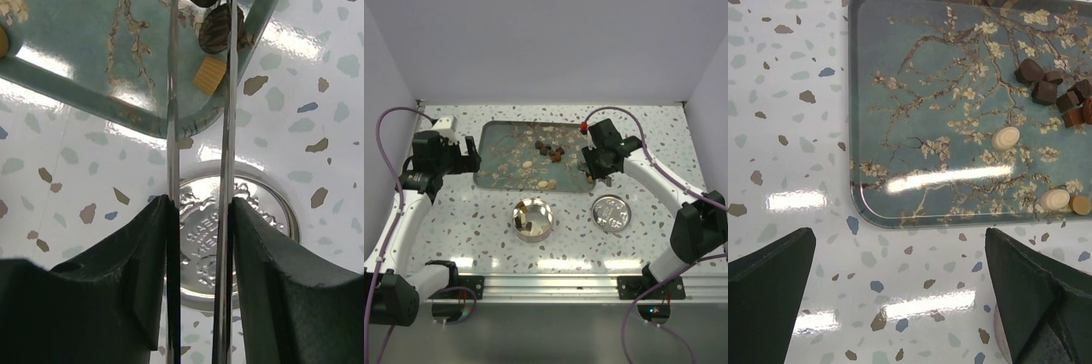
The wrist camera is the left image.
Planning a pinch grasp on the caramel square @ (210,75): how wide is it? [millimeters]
17 mm

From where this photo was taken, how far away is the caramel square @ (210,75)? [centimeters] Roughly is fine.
22 cm

